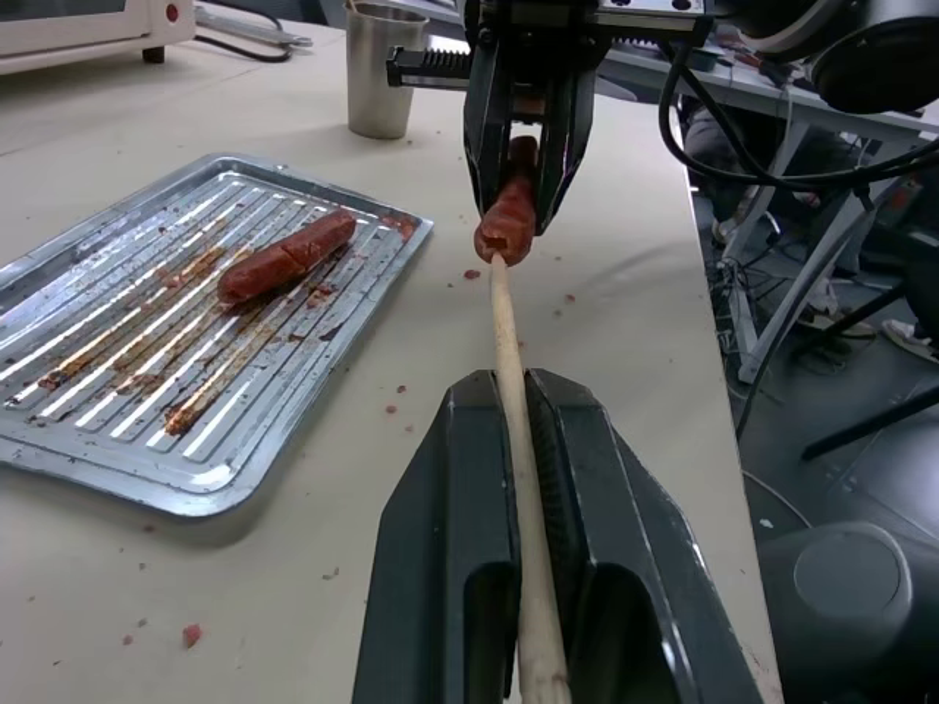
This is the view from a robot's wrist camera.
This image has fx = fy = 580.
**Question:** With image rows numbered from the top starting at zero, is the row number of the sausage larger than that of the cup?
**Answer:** yes

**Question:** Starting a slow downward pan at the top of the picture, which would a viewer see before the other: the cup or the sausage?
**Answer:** the cup

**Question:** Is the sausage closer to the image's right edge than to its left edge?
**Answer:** no

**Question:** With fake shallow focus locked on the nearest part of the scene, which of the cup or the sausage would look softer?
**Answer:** the cup

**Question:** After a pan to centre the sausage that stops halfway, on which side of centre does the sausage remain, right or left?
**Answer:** left

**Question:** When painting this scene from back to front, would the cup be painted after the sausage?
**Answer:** no

